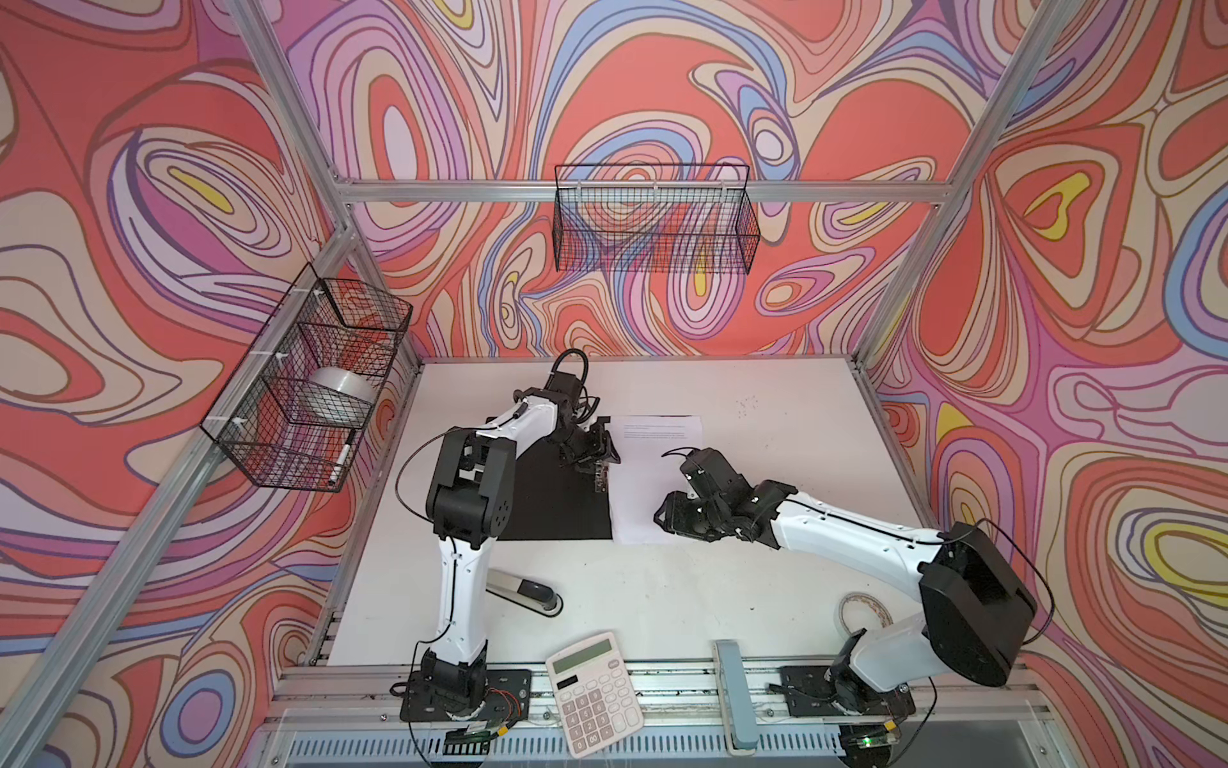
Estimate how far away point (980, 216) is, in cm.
87.8
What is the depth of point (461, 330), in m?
1.202
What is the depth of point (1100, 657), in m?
0.655
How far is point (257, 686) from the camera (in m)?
0.717
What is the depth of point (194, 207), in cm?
62.3
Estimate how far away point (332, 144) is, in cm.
86.2
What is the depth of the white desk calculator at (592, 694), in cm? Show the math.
Physical span ≈ 11.7 cm
Edge pixels: (556, 706), (629, 682)
Span in the image = sqrt((629 - 556)^2 + (706 - 682)^2) = 77 px
Focal length ≈ 470 px
Depth = focal length * physical span / span in the image = 470 * 11.7 / 77 = 71.4 cm
